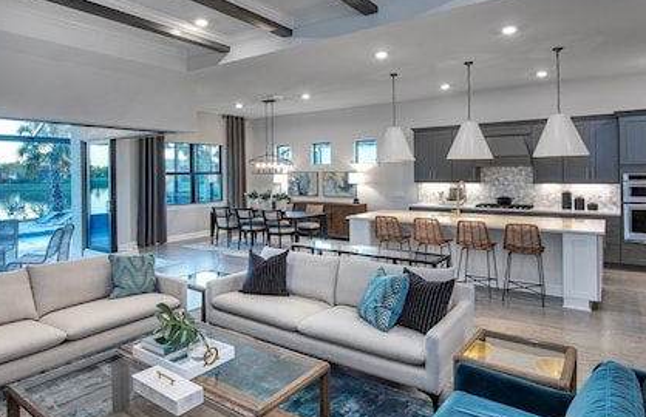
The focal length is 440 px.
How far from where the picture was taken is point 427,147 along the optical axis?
29.6ft

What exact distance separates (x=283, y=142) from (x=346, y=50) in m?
6.52

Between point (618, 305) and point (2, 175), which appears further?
point (2, 175)

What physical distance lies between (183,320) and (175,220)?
792 cm

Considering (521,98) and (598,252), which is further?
(521,98)

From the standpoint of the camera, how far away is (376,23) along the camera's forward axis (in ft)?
14.7

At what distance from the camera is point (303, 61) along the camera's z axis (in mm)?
5683

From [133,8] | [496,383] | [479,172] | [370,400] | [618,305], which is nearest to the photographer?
[496,383]

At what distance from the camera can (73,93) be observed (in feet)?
17.6

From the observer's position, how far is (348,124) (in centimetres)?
1052

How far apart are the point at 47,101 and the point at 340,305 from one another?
4221 millimetres

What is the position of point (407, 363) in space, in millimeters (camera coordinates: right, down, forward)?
(540, 1007, 2934)

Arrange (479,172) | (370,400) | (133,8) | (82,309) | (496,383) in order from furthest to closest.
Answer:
(479,172)
(133,8)
(82,309)
(370,400)
(496,383)

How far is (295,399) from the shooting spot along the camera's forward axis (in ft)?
9.88

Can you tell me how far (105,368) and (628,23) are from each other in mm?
5593

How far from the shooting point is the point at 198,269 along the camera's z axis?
722 cm

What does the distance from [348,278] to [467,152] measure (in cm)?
302

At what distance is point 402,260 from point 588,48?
3472 millimetres

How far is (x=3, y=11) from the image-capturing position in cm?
419

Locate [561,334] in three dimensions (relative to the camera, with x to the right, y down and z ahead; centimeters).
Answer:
(226, 119, 436)

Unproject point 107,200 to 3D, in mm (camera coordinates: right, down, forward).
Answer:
(-4456, -178, 8962)

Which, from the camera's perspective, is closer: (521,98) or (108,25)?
(108,25)

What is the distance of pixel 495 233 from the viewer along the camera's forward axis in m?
6.06
